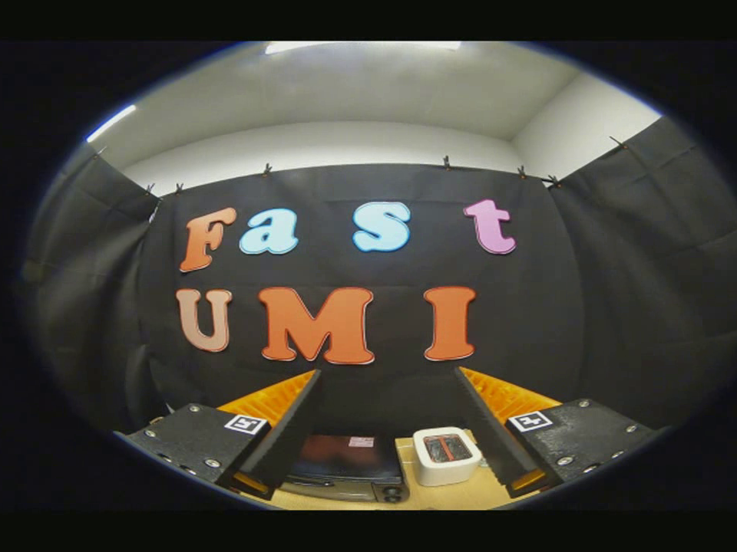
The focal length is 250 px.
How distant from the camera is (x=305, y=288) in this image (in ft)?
2.47

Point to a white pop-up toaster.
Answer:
(446, 455)

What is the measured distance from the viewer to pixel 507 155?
1666 millimetres

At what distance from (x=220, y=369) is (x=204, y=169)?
1.75 m

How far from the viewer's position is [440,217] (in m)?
0.81

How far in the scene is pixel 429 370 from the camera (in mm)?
666

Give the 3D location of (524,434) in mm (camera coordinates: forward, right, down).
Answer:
(55, 51, 61)

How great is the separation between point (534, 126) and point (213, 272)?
2456mm

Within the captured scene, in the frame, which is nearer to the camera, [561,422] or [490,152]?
[561,422]

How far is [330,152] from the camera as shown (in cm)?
155.3

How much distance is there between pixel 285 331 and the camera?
0.71 metres

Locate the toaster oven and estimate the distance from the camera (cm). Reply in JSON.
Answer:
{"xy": [345, 468], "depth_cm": 43.0}

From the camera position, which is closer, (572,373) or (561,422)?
(561,422)

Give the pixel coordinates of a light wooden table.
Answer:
(444, 498)

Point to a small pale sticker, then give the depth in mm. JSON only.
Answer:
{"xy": [361, 441], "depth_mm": 554}

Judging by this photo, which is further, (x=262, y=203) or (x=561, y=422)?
(x=262, y=203)

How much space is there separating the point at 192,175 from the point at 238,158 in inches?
17.12

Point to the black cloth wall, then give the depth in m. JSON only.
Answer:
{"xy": [567, 307], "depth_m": 0.718}

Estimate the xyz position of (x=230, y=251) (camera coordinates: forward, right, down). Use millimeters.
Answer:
(804, -496, -106)

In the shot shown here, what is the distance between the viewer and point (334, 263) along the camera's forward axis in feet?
2.53

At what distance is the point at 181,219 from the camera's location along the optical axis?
859 mm

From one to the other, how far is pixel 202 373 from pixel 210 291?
0.34m

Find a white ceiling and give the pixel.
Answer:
[383, 92]
